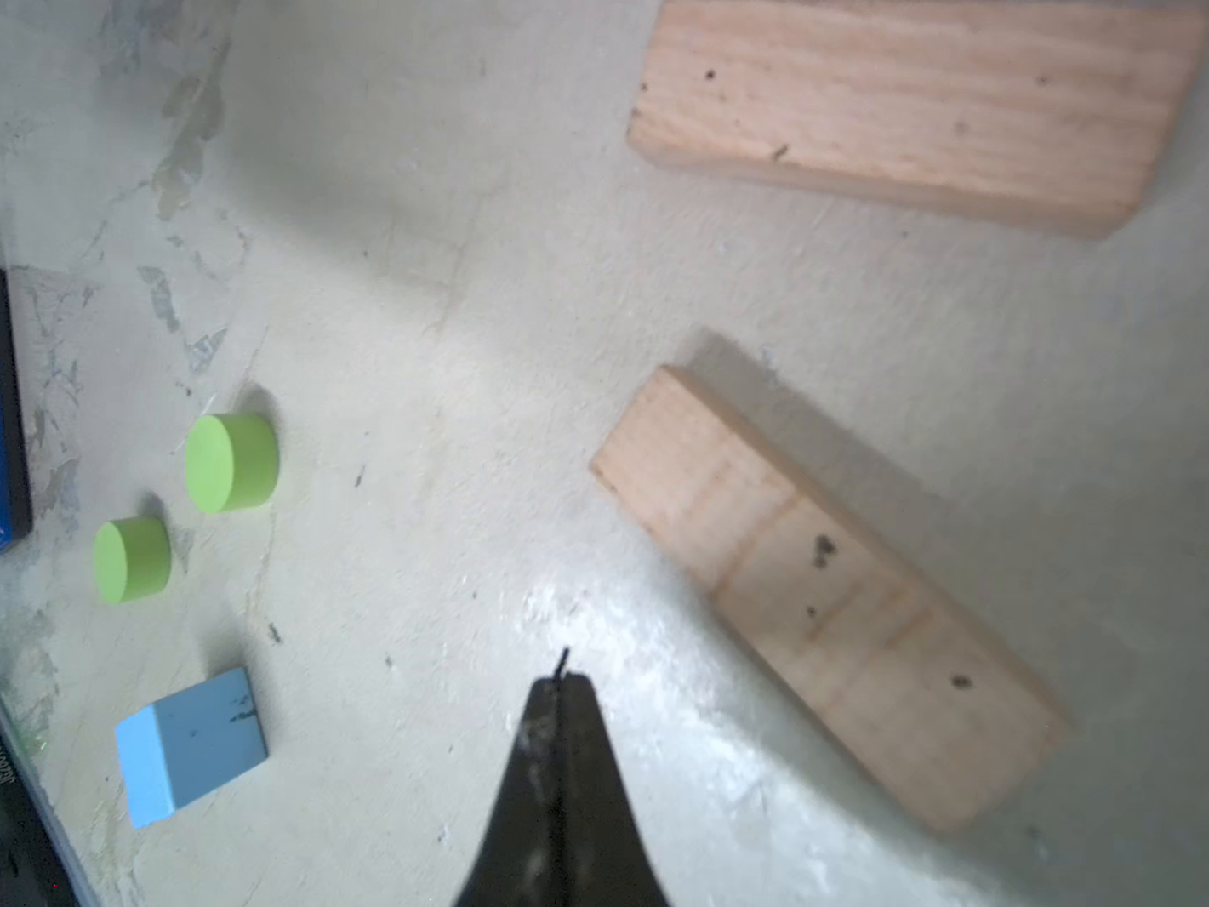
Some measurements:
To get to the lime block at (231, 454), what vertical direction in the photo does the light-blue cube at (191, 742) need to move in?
Up
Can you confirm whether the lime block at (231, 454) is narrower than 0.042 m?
Yes
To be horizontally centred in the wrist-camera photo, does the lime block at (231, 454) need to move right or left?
Right
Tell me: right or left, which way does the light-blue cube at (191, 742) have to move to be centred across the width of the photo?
Right
